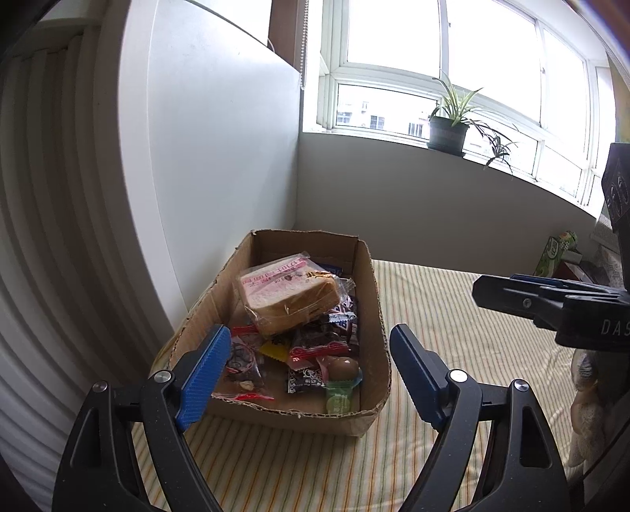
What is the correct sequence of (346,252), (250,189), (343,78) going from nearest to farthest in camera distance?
(346,252) < (250,189) < (343,78)

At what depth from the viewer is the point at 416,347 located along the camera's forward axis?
8.9cm

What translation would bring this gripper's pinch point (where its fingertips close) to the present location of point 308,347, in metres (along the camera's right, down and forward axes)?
(-0.002, 0.044, 0.083)

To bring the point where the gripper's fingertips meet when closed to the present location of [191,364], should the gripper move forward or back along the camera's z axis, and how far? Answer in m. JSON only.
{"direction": "back", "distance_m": 0.052}

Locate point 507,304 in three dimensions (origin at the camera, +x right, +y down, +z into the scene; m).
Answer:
(0.106, 0.023, 0.097)

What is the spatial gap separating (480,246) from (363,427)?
89.0 cm

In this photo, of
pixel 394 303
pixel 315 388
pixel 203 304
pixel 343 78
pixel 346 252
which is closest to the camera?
pixel 315 388

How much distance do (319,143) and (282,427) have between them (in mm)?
741

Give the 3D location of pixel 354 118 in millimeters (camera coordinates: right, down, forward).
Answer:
(267, -879, 1284)

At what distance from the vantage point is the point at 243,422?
170 millimetres

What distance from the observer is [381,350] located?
0.19 metres

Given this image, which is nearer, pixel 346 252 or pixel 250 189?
pixel 346 252

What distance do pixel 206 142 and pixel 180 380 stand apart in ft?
0.91

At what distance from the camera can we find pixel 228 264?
275 mm

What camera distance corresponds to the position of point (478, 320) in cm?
28.8

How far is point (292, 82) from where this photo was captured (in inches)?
20.83

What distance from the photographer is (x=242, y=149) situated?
0.35m

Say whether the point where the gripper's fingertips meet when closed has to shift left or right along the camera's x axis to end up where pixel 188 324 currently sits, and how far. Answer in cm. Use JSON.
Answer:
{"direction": "left", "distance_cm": 10.7}

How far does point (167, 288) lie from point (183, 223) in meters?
0.07

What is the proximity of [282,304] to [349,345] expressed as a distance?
0.304 feet

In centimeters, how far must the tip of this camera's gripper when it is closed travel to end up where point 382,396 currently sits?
8.4

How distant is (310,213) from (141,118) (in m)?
0.71

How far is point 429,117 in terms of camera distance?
0.65 metres

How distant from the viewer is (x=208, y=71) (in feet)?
0.67

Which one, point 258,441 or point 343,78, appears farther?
point 343,78

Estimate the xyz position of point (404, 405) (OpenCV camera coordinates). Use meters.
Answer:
(0.090, 0.137, 0.190)

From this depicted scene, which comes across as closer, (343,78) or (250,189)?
(250,189)
